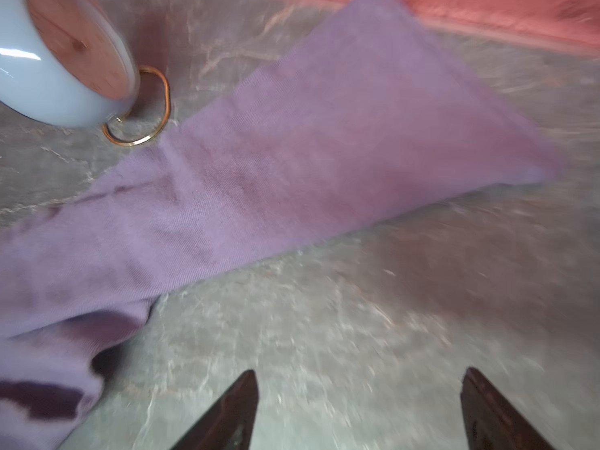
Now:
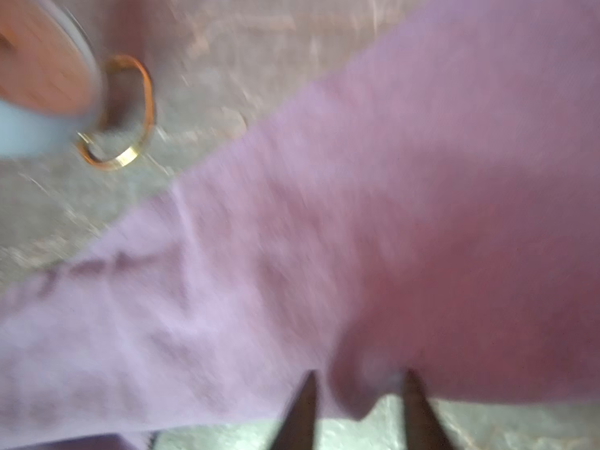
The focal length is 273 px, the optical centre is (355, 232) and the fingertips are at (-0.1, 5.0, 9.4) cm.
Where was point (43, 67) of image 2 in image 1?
[100, 68]
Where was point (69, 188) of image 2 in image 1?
[90, 160]
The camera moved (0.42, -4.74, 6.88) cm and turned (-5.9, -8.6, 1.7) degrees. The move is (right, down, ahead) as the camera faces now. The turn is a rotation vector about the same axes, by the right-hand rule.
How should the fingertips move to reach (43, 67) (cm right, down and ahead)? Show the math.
Match in image 1: (100, 68)
Lens distortion: small
Without the rotation = (100, 68) rotated by (5.9, 8.6, -1.7) degrees = (150, 57)
Shift in x = 150 - 43 = 107 px
Pixels from centre = 150 - 355 = -205 px
Depth = (focal length * move right - pixels from centre * move ahead) / shift = (273 * 0.42 - (-205) * 6.88) / 107 = (114.66 - (-1410.4)) / 107 = 1525.06 / 107 = 14.3 cm
Right of the camera: about -16.4 cm
Down from the camera: about -8.2 cm
From the fingertips = (right, down, depth) - fingertips = (-16.4, -8.2, 14.3) - (-0.1, 5.0, 9.4) = (-16.3, -13.2, 4.9) cm
Between the fingers? no
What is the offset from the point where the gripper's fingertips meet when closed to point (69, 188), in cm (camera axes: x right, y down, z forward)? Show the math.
Match in image 1: (90, 160)
Lens distortion: small
Without the rotation = (90, 160) rotated by (5.9, 8.6, -1.7) degrees = (152, 146)
Shift in x = 152 - 69 = 83 px
Pixels from centre = 152 - 355 = -203 px
Depth = (focal length * move right - pixels from centre * move ahead) / shift = (273 * 0.42 - (-203) * 6.88) / 83 = (114.66 - (-1396.64)) / 83 = 1511.3 / 83 = 18.2 cm
Right of the camera: about -19.1 cm
Down from the camera: about -2.7 cm
From the fingertips = (right, down, depth) - fingertips = (-19.1, -2.7, 18.2) - (-0.1, 5.0, 9.4) = (-19.0, -7.7, 8.8) cm
Between the fingers? no
